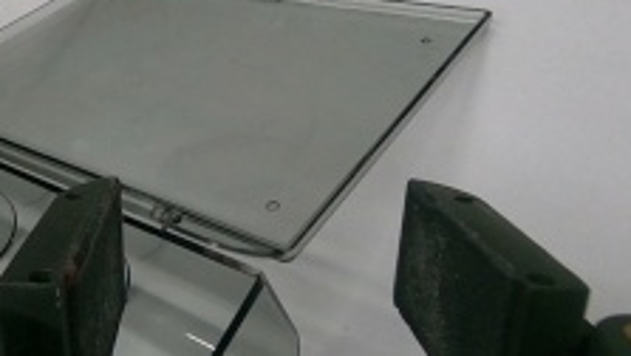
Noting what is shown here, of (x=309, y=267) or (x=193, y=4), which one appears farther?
(x=193, y=4)

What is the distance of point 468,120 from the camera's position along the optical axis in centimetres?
19.4

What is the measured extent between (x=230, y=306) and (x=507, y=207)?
8.0 cm

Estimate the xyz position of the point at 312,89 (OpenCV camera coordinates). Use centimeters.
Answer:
(-0.2, -3.1, 21.7)

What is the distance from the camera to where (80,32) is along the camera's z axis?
271 mm

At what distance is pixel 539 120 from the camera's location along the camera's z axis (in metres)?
0.189

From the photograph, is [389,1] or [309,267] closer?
[309,267]

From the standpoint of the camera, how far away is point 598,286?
0.516ft

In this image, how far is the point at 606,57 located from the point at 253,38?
0.118 m

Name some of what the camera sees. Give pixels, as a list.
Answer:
- lid [207,91]

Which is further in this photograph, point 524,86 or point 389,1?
point 389,1

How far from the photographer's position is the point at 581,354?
0.250 feet

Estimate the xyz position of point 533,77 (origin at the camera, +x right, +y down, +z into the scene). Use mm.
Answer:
(63, -30, 198)

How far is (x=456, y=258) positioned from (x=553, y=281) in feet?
0.051

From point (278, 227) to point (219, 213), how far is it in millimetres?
16

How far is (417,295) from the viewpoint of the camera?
0.343 ft

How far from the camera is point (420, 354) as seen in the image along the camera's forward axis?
0.156 m

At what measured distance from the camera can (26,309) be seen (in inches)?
2.63
